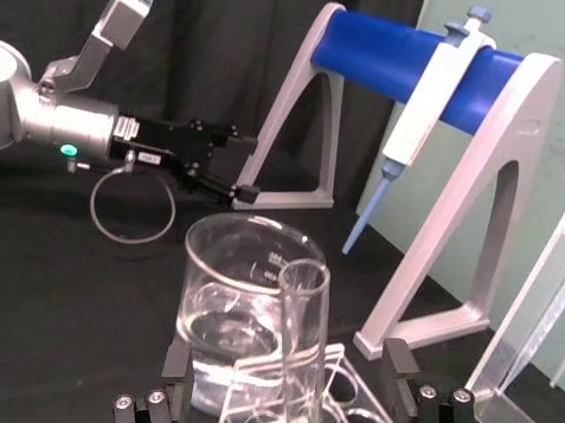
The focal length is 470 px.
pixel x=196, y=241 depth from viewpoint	0.32m
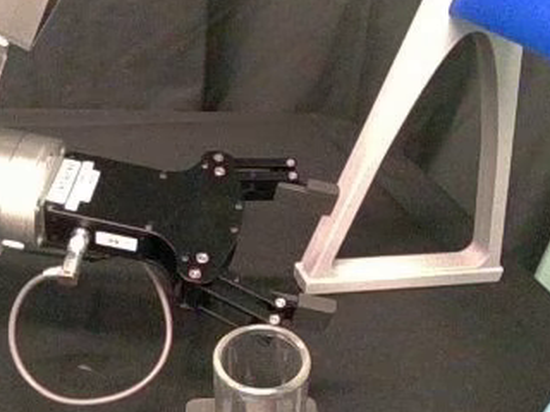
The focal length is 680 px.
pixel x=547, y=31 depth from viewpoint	0.35m
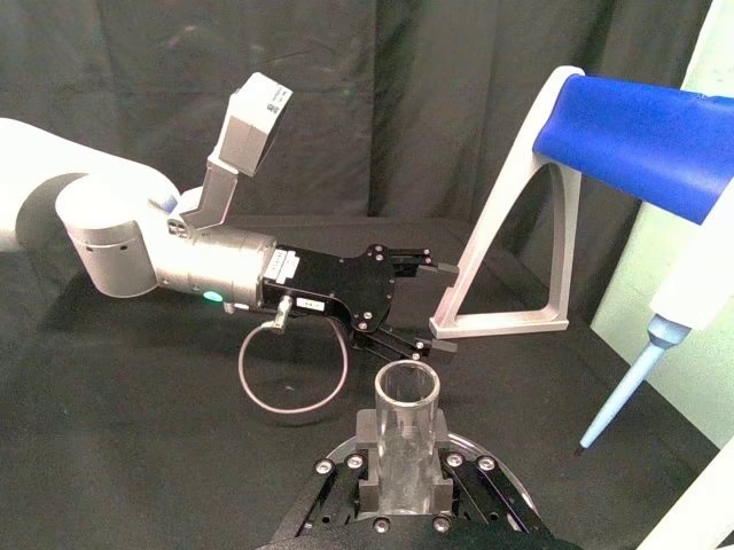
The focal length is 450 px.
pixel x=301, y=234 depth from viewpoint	0.72m
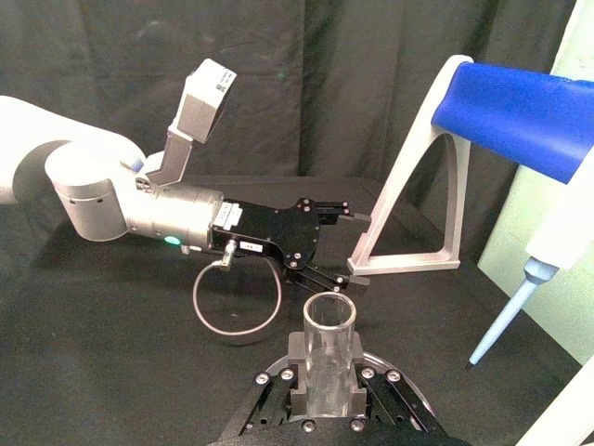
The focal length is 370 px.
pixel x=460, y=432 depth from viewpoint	0.31m
